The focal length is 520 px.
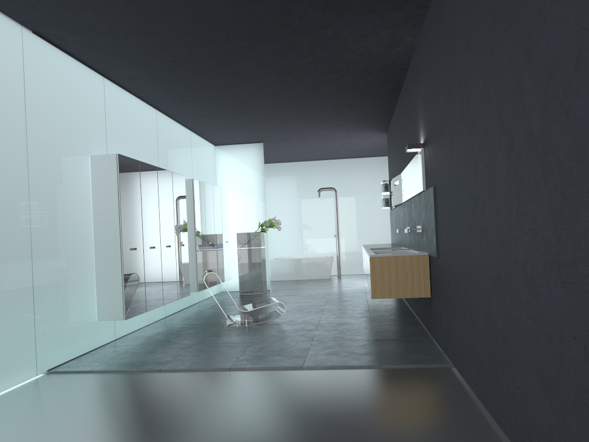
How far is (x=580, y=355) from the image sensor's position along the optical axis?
2.18m

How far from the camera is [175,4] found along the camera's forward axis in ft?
17.5

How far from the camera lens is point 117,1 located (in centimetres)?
521

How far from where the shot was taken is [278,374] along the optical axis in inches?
205

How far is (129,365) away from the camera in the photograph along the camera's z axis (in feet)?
19.0

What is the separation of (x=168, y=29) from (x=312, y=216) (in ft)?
37.3

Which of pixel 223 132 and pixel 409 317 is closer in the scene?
pixel 409 317

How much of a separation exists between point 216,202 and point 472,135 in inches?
332

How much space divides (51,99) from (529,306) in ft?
18.5

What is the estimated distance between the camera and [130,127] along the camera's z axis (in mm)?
8290

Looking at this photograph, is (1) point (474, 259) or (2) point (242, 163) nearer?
(1) point (474, 259)

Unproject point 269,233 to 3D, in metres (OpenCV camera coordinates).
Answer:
(-0.83, 0.42, 17.08)

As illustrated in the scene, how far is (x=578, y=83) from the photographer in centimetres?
210

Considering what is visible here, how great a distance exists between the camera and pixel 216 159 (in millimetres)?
13408

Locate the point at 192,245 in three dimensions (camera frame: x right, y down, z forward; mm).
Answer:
(-1986, 475, 10116)

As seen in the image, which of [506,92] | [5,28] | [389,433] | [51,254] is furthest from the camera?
[51,254]

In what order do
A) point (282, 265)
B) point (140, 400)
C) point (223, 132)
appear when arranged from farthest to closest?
point (282, 265), point (223, 132), point (140, 400)

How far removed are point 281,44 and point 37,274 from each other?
3.96 meters

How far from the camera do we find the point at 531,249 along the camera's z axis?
2.73 metres

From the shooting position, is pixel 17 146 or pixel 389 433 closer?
pixel 389 433

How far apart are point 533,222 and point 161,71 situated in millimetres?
6024

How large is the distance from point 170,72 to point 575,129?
20.7 feet

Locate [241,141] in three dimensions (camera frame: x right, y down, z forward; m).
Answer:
(-1.33, -1.99, 13.01)
